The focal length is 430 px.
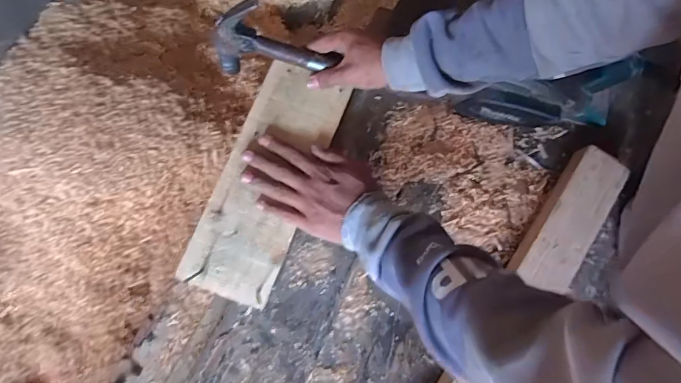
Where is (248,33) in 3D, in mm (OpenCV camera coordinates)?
(-108, -187, 501)

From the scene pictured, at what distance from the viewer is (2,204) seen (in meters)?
0.676

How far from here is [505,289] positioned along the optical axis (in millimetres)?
311

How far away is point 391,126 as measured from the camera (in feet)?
1.805

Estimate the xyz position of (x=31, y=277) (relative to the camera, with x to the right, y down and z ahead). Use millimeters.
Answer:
(-507, 141, 713)

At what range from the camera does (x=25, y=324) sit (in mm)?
741

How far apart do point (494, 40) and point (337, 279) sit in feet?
1.001

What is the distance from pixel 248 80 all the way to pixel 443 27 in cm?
45.2

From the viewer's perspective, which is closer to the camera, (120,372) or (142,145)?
(120,372)

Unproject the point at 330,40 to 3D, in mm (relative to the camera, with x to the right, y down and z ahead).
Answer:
(-11, -180, 503)

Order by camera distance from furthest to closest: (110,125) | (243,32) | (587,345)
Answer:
(110,125) → (243,32) → (587,345)

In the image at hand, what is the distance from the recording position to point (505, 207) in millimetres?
525

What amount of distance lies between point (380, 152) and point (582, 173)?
242mm

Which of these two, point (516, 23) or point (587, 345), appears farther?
point (516, 23)

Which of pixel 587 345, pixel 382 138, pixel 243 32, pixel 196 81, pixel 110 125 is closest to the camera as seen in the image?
pixel 587 345

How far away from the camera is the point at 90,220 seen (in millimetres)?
676

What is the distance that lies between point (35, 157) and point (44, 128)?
4.6 cm

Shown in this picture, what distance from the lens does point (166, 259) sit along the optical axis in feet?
2.363

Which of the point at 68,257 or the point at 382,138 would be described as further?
the point at 68,257

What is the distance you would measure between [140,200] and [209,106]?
194mm

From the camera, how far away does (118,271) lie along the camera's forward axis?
2.348 feet

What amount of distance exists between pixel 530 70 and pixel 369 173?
0.216m

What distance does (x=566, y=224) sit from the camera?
491mm
